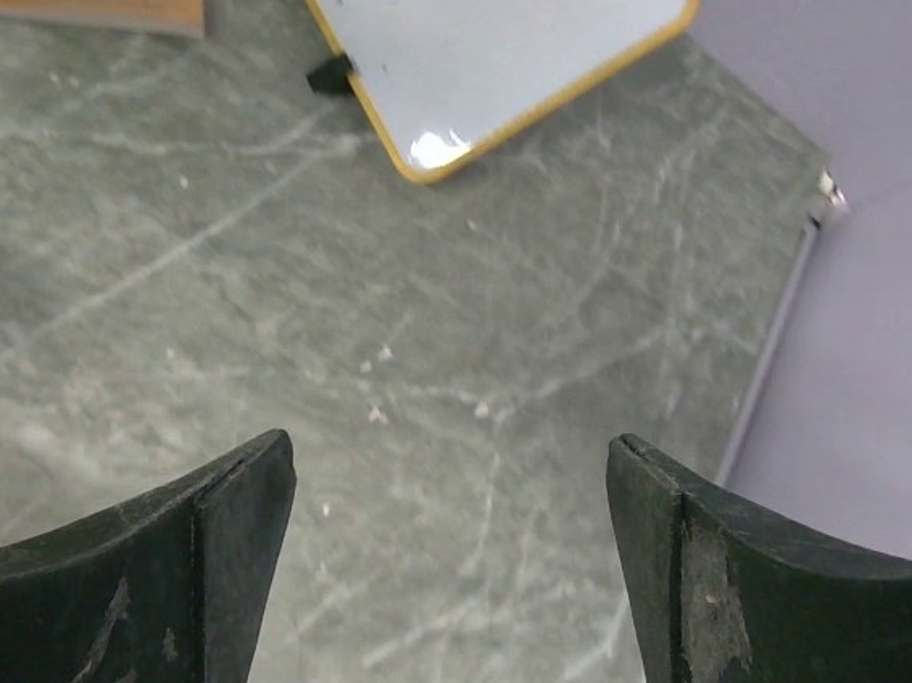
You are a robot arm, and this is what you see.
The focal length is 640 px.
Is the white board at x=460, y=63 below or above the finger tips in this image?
above
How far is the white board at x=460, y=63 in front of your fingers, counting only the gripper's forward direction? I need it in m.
0.321 m
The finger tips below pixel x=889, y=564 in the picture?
no
